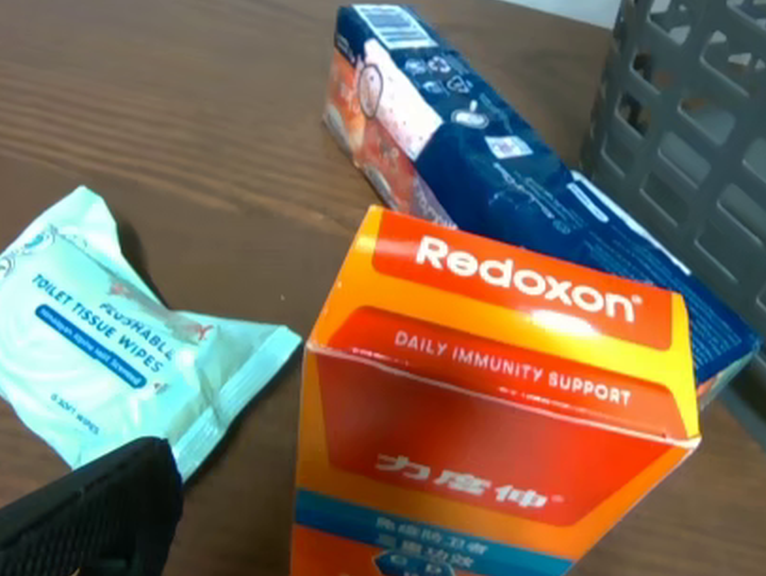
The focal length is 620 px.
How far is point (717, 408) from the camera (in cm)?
29.4
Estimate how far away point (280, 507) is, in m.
0.22
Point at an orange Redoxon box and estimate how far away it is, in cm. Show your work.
Pixel: (500, 386)
Edges: (301, 399), (697, 425)
Size in the image = √((697 - 301)² + (425 - 399)²) = 397 px
Real size ≈ 6.9 cm
Depth = focal length · real size / size in the image = 620 · 6.9 / 397 = 10.8 cm
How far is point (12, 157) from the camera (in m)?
0.30
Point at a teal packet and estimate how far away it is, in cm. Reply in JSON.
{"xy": [112, 369], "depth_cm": 19.8}
